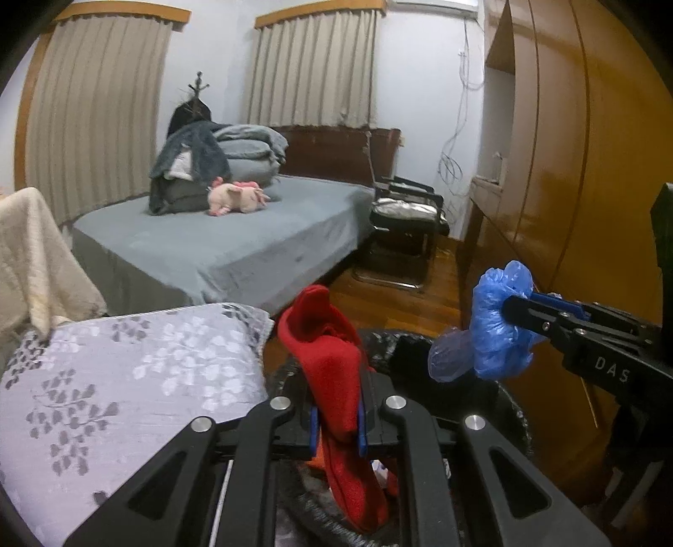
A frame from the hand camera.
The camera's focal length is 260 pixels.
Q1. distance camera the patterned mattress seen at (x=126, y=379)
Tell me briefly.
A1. Depth: 0.26 m.

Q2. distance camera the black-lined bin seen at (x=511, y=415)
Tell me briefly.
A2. Depth: 0.26 m.

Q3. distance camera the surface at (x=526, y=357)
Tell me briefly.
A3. Depth: 0.14 m.

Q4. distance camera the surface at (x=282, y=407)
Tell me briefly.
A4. Depth: 0.08 m.

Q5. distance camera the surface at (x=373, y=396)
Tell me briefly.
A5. Depth: 0.08 m.

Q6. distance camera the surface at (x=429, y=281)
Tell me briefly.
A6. Depth: 1.73 m.

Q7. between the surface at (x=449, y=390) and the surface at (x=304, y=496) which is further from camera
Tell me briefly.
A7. The surface at (x=449, y=390) is deeper.

